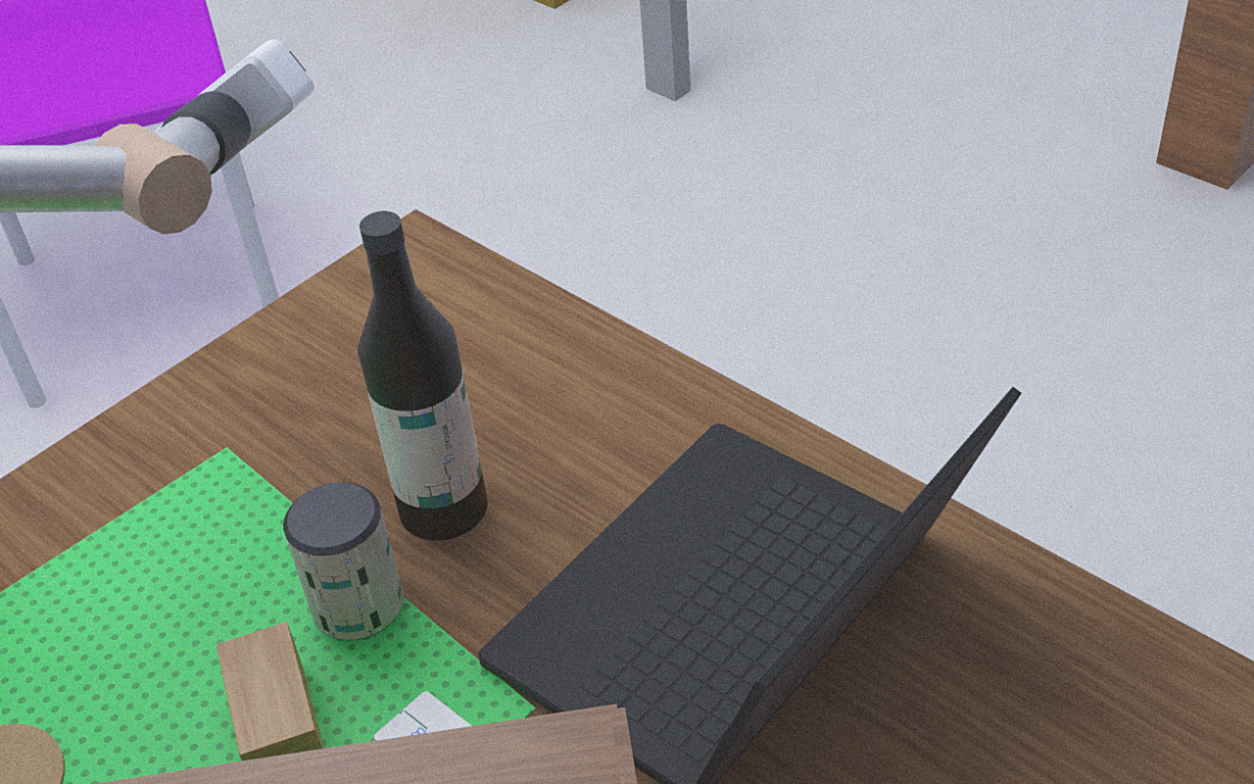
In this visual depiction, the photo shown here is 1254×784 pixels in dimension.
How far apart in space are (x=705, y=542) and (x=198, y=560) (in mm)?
424

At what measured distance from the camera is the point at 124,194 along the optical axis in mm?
1052

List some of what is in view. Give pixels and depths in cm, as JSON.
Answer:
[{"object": "laptop", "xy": [715, 597], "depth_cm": 120.0}, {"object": "can", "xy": [344, 560], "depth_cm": 114.3}]

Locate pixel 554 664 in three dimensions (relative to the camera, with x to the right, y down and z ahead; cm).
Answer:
(-5.4, 20.7, 116.5)

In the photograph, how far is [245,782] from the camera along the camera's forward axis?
33.97 inches

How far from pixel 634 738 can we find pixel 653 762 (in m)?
0.025

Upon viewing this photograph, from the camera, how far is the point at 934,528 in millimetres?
1255

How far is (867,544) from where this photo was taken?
4.030ft

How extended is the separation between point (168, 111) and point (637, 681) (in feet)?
4.263

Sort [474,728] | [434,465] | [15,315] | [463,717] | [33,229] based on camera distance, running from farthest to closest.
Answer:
[33,229] → [15,315] → [434,465] → [463,717] → [474,728]

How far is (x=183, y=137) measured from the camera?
3.607ft

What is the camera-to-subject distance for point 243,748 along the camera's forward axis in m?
1.078

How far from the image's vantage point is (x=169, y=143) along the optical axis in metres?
1.067

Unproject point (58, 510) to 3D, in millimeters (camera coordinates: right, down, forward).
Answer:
(-495, 103, 1340)

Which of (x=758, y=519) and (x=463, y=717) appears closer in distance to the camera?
(x=463, y=717)

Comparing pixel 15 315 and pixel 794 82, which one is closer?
pixel 15 315

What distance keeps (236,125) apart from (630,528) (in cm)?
44.2

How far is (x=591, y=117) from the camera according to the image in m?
2.838
